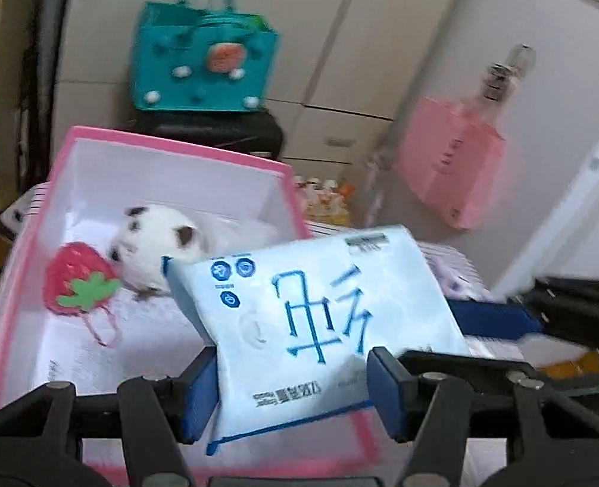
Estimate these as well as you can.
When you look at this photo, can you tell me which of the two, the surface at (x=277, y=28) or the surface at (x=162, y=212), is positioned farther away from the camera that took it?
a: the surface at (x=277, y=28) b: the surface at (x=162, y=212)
a
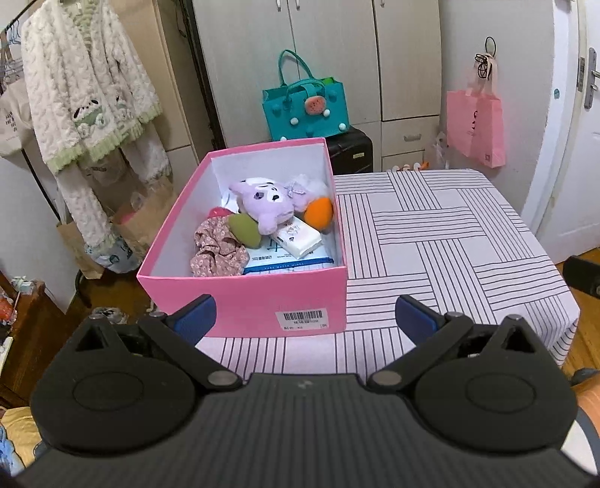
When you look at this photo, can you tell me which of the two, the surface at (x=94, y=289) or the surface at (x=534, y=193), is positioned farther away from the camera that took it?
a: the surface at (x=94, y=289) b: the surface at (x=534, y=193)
a
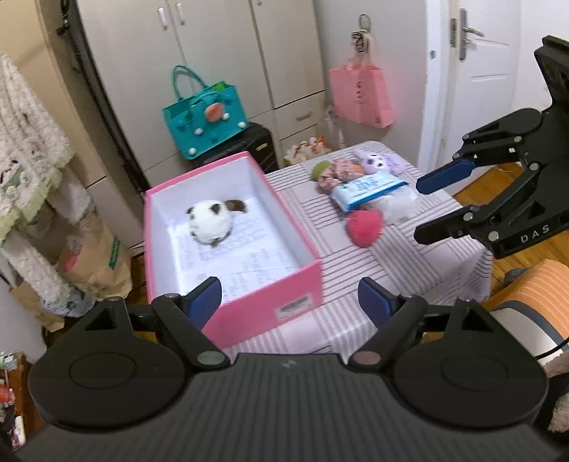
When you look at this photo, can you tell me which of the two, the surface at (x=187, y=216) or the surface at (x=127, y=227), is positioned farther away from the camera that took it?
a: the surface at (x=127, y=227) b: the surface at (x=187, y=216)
a
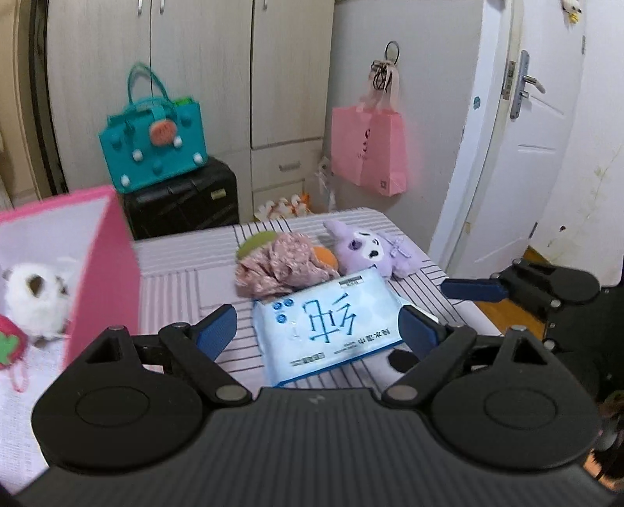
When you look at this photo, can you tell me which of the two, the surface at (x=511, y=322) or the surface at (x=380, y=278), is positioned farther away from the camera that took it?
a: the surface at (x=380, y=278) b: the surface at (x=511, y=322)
b
